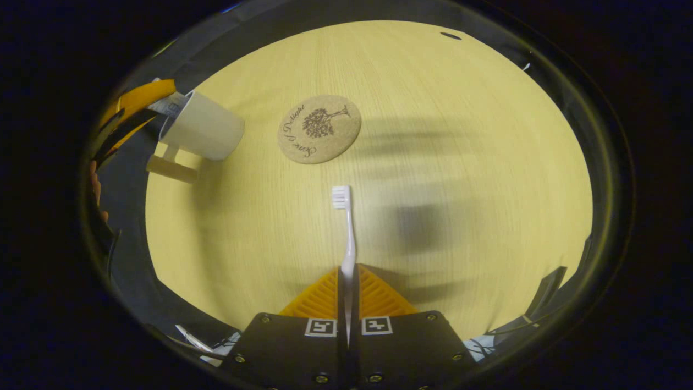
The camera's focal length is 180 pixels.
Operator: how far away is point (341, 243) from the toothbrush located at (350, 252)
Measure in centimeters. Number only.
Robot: 1.2
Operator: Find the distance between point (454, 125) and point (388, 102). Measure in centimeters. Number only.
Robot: 7.3
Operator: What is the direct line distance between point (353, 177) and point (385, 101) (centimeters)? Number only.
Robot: 10.3
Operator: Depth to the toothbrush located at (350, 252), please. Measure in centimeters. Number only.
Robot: 14.6
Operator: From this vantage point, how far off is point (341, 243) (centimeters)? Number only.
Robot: 15.4
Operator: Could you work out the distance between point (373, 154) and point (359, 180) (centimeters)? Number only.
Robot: 3.0
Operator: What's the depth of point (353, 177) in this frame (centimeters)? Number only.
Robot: 16.2
